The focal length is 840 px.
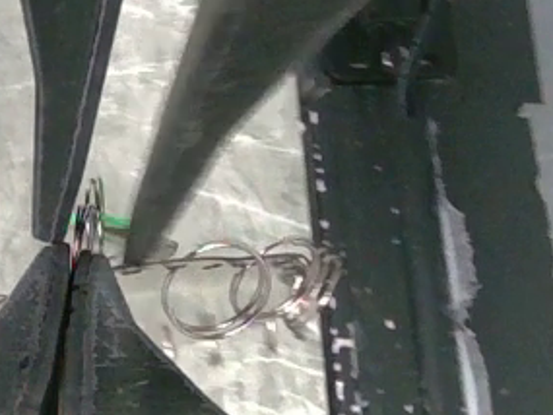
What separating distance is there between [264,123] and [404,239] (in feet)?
0.310

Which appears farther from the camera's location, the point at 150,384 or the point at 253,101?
the point at 253,101

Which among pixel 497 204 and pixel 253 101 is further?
pixel 497 204

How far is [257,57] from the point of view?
113 mm

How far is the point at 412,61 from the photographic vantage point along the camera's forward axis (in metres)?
0.466

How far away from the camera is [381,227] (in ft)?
1.480

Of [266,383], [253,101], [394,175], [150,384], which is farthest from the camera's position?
[394,175]

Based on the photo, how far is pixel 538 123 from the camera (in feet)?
1.552

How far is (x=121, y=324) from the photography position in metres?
0.105

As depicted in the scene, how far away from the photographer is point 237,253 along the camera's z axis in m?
0.443

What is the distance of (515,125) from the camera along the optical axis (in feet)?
1.543

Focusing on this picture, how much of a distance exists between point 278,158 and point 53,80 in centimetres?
34.2

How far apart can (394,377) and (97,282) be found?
33.2 cm

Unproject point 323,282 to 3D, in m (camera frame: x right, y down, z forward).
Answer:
(0.022, 0.038, 0.443)

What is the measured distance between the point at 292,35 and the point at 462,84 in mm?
378

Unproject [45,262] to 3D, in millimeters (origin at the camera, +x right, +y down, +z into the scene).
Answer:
(-37, 9, 130)

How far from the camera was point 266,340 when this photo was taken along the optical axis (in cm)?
43.4
